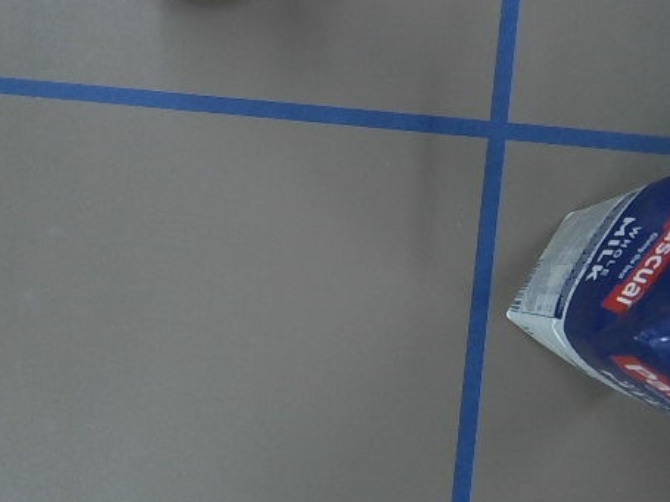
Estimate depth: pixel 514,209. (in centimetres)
39 centimetres.

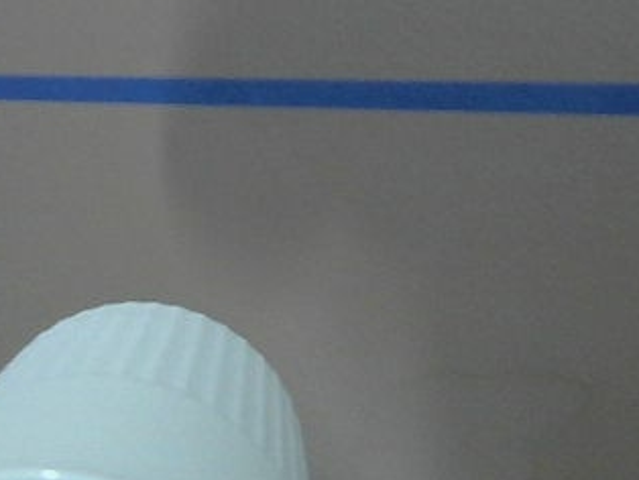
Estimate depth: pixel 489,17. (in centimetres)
31 centimetres.

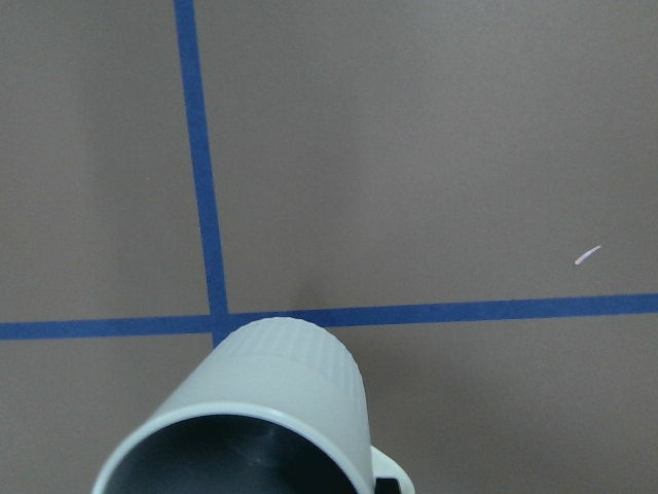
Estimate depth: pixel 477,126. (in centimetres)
23 centimetres.

